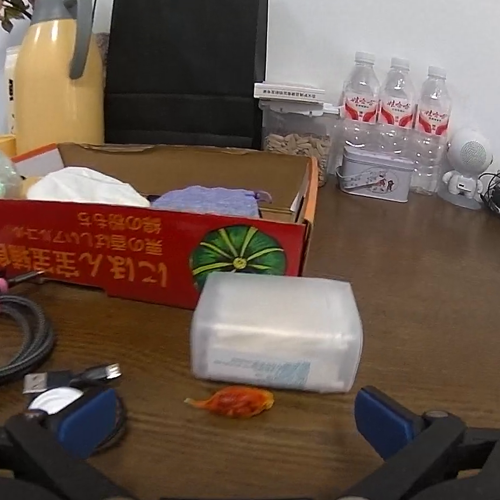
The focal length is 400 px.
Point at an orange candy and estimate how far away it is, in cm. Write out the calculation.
Position in the image: (234, 401)
Edge pixels: (184, 402), (274, 402)
Apparent size = 274 - 184 = 90 px
Physical size ≈ 4.4 cm
Distance = focal length * physical size / apparent size = 400 * 4.4 / 90 = 19.6 cm
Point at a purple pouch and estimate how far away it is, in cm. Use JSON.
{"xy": [208, 201], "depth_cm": 32.8}
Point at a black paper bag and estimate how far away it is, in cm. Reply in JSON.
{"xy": [186, 63], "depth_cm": 53.9}
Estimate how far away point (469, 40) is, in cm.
50.2
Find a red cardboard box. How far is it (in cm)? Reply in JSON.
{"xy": [108, 257], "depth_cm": 25.8}
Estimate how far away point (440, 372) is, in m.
0.223
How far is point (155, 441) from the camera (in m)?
0.173
